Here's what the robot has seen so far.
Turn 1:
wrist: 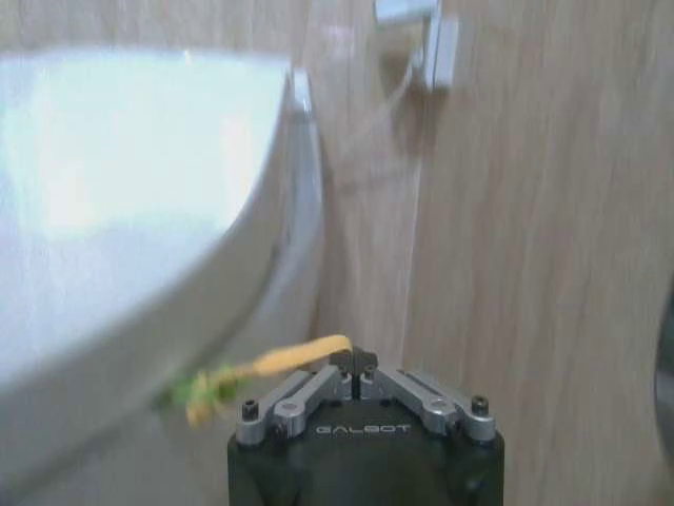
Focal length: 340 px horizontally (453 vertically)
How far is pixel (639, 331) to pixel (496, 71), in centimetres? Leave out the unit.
34.5

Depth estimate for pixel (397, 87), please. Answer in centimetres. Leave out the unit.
72.5

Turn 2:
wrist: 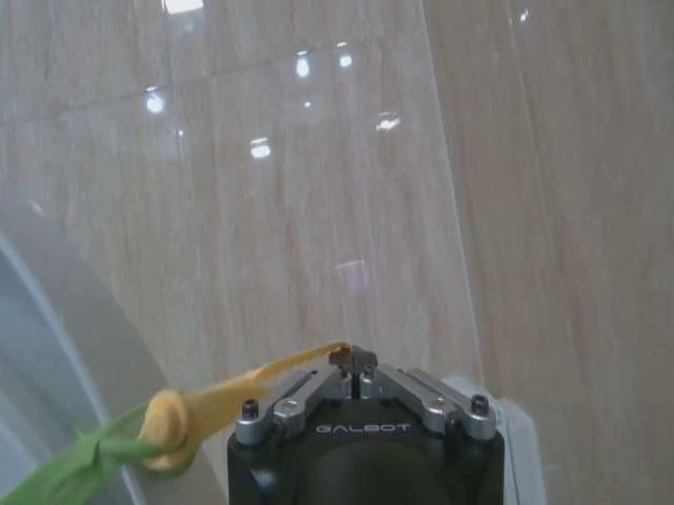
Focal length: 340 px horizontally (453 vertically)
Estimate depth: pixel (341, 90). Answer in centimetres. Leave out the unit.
66.3

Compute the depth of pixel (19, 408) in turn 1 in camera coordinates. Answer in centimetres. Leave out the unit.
15.4

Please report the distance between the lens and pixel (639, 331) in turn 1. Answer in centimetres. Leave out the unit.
25.4

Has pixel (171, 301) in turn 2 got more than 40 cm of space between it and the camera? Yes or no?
Yes.

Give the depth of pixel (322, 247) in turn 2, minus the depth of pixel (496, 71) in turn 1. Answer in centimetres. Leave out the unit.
14.6

